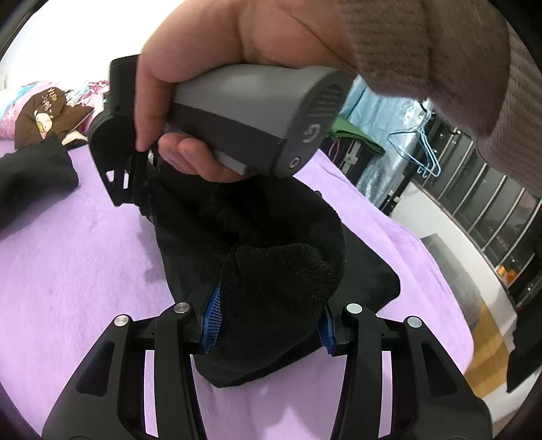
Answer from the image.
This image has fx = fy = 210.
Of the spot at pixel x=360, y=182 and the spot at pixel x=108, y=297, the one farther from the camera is the spot at pixel x=360, y=182.
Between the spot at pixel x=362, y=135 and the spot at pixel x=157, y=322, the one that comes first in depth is the spot at pixel x=157, y=322.
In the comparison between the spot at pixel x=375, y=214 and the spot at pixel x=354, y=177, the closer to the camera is the spot at pixel x=375, y=214.
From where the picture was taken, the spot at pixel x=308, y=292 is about 7.7cm away.
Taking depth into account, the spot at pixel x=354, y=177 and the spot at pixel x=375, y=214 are 57.3cm apart.
